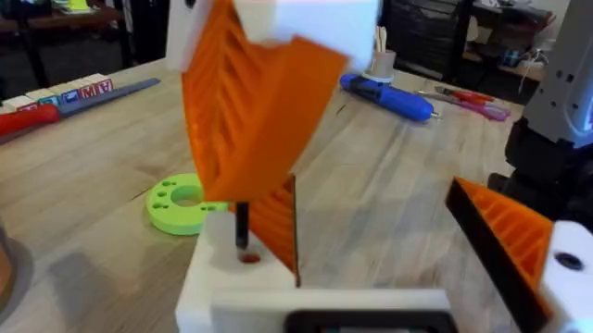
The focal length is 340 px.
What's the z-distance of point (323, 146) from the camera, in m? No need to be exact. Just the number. 0.54
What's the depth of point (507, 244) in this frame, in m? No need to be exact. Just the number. 0.13
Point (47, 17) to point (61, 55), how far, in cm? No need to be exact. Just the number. 199
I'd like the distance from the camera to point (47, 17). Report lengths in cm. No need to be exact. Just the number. 123
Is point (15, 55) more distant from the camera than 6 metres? No.
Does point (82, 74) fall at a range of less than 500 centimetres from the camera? Yes.
